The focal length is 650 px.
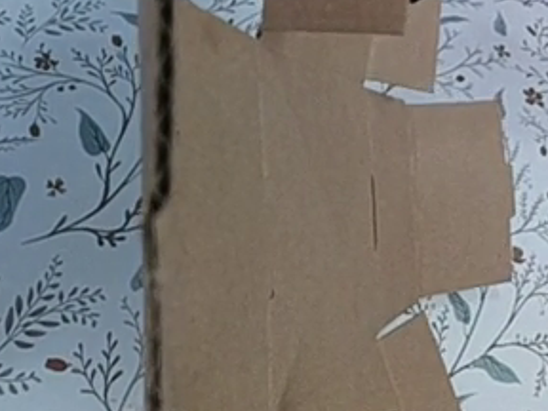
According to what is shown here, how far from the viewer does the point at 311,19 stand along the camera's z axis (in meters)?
0.155

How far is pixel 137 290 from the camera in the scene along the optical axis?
298 mm

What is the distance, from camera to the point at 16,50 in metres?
0.351

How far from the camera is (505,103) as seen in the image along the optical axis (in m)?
0.441

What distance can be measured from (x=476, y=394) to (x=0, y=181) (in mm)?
264

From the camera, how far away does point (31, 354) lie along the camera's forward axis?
266mm

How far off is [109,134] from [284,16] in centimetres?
20.2

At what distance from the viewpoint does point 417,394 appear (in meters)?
0.284

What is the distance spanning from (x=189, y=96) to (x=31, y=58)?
0.892 feet

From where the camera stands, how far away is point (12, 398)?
0.254 m

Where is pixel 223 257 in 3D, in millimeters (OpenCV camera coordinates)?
(-10, 11, 131)

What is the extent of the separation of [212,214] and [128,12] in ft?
0.994

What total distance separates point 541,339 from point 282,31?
266 mm

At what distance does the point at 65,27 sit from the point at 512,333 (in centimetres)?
31.7

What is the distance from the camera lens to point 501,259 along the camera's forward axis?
0.357 meters

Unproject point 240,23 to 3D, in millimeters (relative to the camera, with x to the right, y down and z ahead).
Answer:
(-20, -118, 412)

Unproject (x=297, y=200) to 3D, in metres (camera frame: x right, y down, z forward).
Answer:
(0.006, -0.001, 0.178)

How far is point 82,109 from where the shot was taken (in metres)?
0.343
